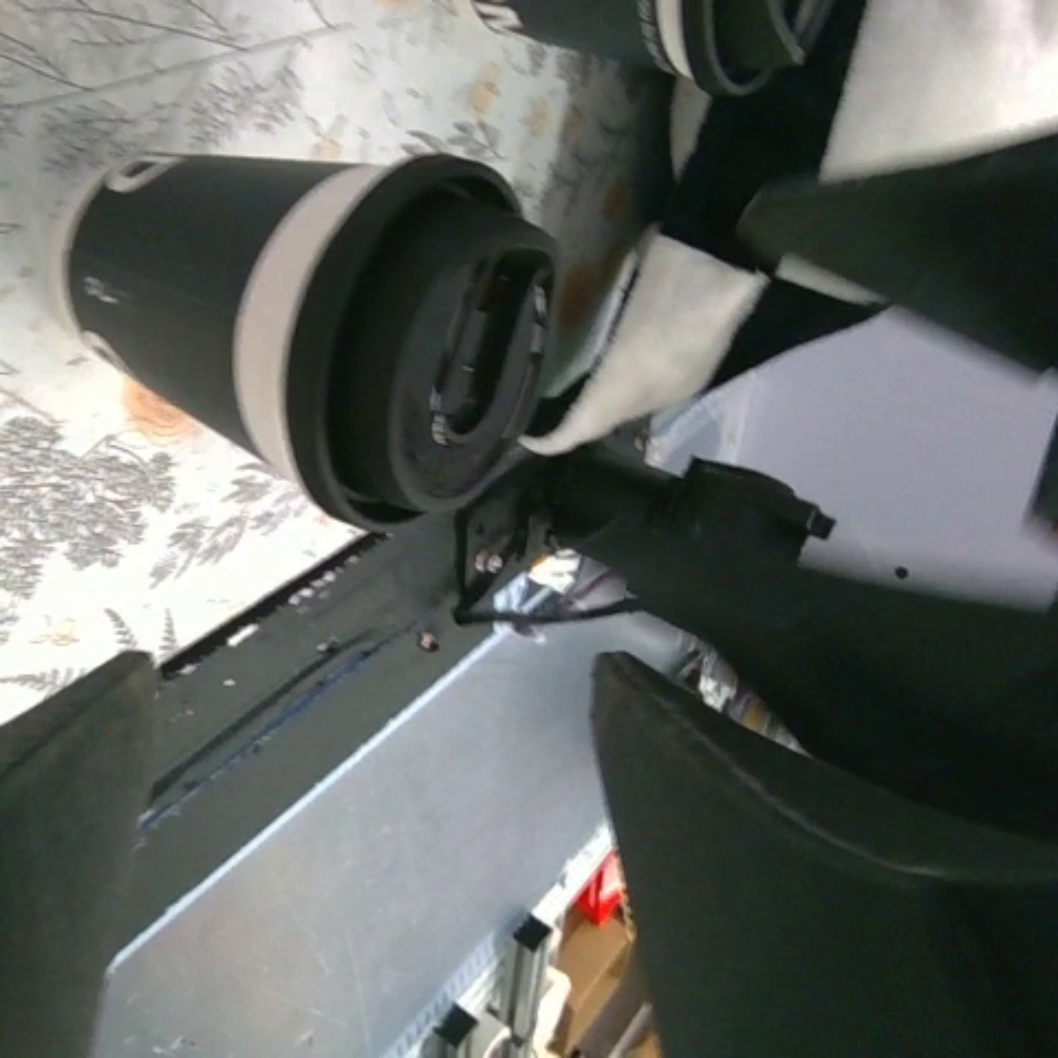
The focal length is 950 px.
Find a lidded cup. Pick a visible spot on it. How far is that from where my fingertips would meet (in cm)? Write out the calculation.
Where the fingertips would meet: at (378, 659), depth ≈ 14.9 cm
Lidded cup: at (325, 331), depth ≈ 19.4 cm
Ahead = object depth - fingertip depth = 19.4 - 14.9 = 4.5 cm
Right of the fingertips ≈ -1.2 cm
Down from the fingertips ≈ -6.1 cm
Total distance = sqrt(ahead^2 + right^2 + down^2) = sqrt(4.5^2 + (-1.2)^2 + (-6.1)^2) = 7.7 cm
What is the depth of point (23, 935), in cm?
9.5
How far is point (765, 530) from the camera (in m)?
0.456
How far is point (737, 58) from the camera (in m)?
0.294
